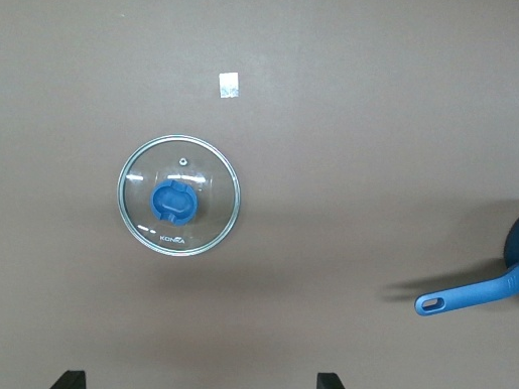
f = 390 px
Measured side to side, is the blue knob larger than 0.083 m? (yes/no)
No.
